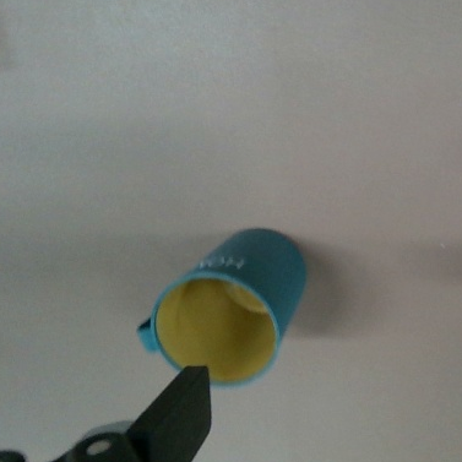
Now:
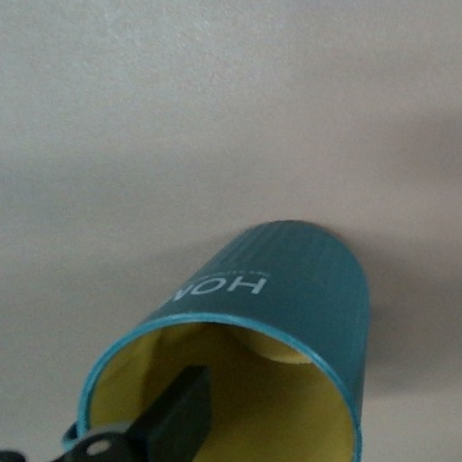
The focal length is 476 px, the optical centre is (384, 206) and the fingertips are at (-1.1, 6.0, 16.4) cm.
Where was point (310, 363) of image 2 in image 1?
[266, 313]
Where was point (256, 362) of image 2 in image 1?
[238, 311]
